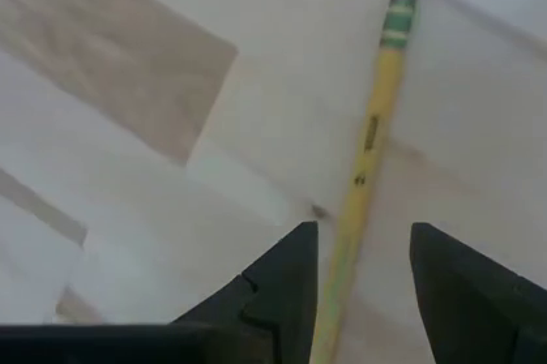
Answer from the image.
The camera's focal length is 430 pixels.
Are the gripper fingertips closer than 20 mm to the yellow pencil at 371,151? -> No.
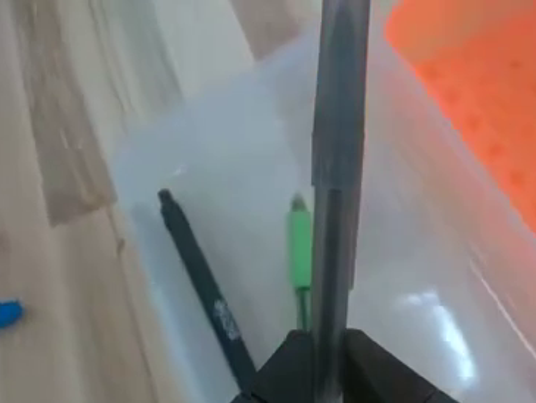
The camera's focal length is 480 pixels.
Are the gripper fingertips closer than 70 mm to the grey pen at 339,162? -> Yes.
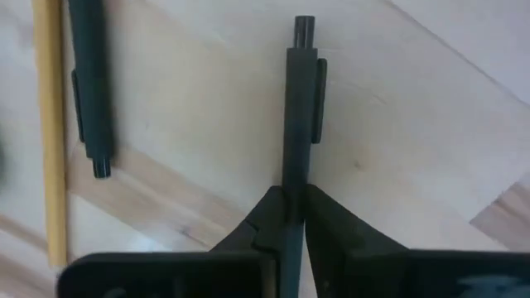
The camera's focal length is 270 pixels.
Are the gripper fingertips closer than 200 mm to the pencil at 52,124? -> Yes.
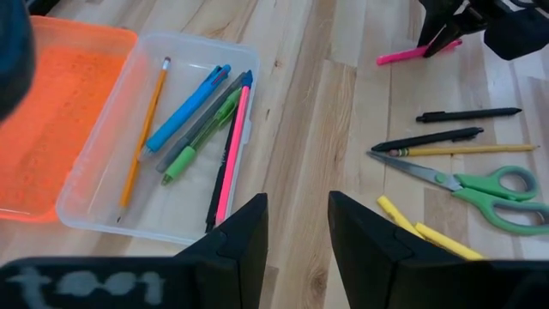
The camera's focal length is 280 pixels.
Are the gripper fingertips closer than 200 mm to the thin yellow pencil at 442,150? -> No.
